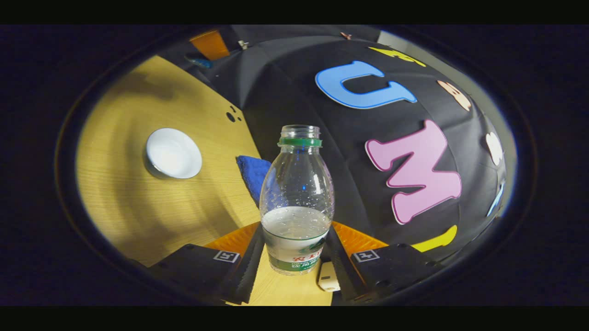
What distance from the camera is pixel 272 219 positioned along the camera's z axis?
0.112m

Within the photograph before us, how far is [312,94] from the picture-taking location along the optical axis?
561 mm

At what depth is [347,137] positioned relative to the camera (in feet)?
1.735

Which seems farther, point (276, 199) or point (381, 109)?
point (381, 109)

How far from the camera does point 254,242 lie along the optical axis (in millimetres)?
105

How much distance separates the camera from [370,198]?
19.82 inches

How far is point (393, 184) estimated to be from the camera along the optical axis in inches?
18.17

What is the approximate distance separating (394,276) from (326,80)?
728mm

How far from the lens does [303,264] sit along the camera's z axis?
12.3 centimetres

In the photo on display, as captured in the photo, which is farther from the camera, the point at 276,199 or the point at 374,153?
the point at 374,153

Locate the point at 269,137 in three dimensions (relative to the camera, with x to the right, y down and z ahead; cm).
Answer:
(-9.6, -21.2, 64.9)

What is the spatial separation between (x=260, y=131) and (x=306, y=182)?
0.621 metres

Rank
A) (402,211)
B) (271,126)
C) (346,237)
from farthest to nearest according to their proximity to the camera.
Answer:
(271,126)
(402,211)
(346,237)

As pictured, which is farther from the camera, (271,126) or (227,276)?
(271,126)

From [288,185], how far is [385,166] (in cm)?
50.7

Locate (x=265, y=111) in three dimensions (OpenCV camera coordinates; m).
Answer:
(-0.118, -0.352, 0.622)

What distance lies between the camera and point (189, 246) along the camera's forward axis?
75mm

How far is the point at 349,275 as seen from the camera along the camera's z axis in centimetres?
6.6

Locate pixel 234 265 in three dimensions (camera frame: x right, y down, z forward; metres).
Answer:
(-0.032, 0.054, 0.068)

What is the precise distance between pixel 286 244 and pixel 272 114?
2.146 feet

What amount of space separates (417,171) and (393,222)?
0.243 meters

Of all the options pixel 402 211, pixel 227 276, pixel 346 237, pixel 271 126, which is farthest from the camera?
pixel 271 126

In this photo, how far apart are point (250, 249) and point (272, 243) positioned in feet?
0.103
